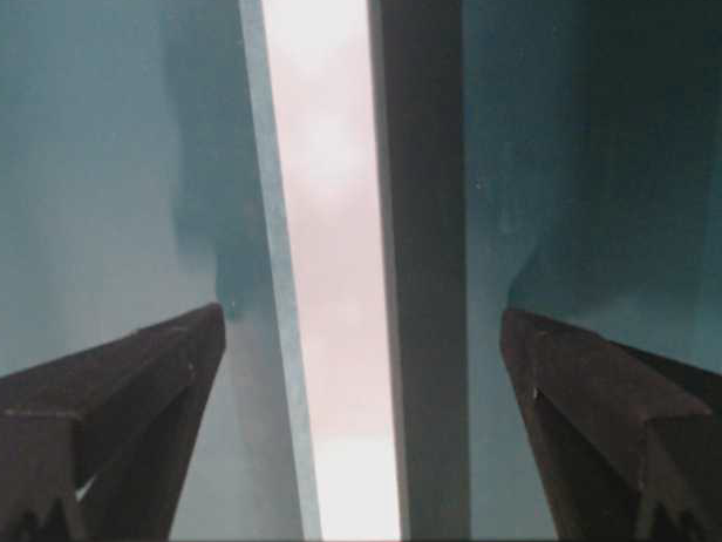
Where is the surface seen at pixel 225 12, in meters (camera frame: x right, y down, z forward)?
(-0.028, -0.053, 0.158)

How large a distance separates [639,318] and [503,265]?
0.111ft

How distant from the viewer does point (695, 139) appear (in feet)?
0.525

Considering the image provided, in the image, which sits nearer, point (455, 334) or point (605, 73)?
point (605, 73)

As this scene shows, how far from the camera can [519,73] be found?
0.158 metres

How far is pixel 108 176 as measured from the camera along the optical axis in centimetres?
17.3

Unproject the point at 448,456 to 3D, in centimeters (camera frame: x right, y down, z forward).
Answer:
(2.2, 4.7, 19.0)

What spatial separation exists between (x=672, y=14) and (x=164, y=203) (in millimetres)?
115

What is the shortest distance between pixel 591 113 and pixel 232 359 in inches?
3.96

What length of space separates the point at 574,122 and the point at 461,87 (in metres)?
0.025

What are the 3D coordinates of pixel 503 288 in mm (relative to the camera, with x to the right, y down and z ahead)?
(33, 4, 175)

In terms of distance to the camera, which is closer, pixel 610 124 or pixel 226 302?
pixel 610 124

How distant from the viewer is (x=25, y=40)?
0.533 ft

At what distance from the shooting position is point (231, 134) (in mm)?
167

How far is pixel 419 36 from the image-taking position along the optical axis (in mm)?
156

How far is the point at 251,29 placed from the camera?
159 millimetres

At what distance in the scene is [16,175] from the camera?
0.174m

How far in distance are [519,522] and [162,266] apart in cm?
11.1

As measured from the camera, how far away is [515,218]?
6.65 inches

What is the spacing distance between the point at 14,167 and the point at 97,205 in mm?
20
